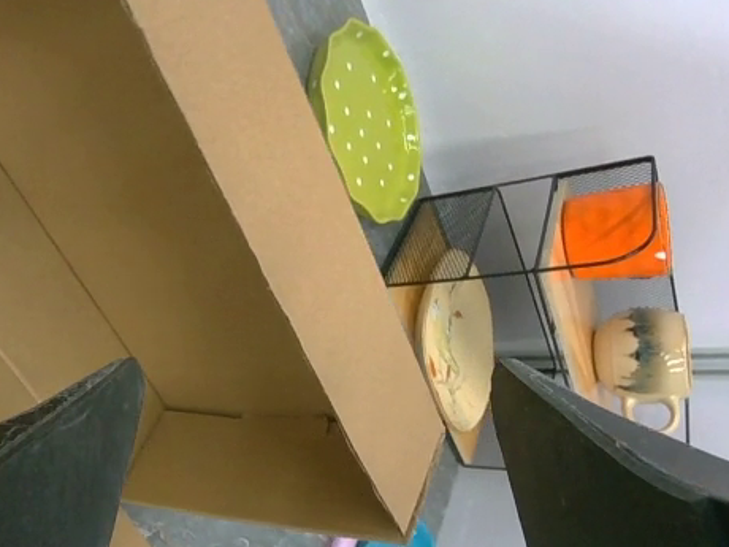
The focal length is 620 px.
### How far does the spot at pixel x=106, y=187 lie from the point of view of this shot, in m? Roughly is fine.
roughly 0.28 metres

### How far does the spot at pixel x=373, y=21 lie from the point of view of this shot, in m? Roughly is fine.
roughly 0.67 metres

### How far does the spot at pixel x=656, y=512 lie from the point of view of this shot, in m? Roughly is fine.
roughly 0.08 metres

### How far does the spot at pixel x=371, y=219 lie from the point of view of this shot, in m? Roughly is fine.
roughly 0.58 metres

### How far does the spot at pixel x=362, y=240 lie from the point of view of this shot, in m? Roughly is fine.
roughly 0.24 metres

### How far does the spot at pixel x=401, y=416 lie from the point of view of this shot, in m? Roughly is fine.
roughly 0.26 metres

